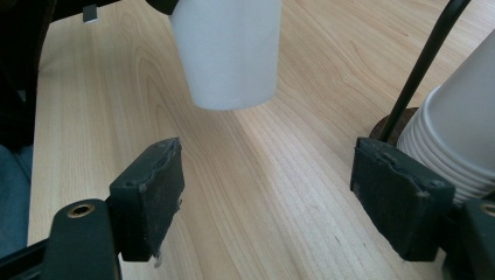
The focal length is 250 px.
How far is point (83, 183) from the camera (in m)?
0.218
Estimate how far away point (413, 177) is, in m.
0.070
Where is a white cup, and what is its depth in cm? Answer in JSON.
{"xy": [225, 29], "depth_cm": 12.3}
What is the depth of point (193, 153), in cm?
22.4
